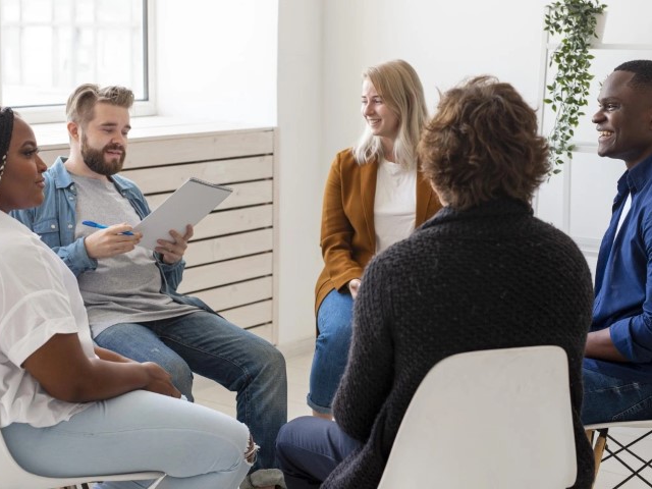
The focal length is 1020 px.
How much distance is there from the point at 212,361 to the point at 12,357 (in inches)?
37.9

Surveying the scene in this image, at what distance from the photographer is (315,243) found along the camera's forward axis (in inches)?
176

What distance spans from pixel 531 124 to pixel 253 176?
2.44 m

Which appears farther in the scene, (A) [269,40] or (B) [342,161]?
(A) [269,40]

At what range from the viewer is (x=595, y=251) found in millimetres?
3656

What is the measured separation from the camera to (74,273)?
2592mm

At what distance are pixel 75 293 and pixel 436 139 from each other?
2.79ft

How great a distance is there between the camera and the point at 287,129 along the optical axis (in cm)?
426

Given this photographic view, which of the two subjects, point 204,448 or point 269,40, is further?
point 269,40

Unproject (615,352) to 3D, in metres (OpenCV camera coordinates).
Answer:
(0.67, 0.25, 2.37)

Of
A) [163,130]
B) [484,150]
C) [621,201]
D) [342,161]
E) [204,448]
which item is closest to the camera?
[484,150]

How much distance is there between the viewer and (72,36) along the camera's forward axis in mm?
4157

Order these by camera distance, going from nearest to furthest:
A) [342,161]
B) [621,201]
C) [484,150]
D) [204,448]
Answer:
[484,150]
[204,448]
[621,201]
[342,161]

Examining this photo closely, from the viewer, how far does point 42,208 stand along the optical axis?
264 centimetres

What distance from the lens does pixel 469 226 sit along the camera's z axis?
5.46 ft

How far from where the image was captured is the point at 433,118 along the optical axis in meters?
1.75

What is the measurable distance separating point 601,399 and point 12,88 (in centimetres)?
261

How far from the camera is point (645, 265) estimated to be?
7.84 feet

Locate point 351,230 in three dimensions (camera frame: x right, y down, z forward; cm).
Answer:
(8, -4, 314)

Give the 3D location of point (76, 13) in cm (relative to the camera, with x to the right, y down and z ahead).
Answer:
(-101, -94, 416)

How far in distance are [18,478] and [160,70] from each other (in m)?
2.81

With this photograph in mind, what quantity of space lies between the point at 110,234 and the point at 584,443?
1.29m

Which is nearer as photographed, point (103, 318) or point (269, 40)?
point (103, 318)
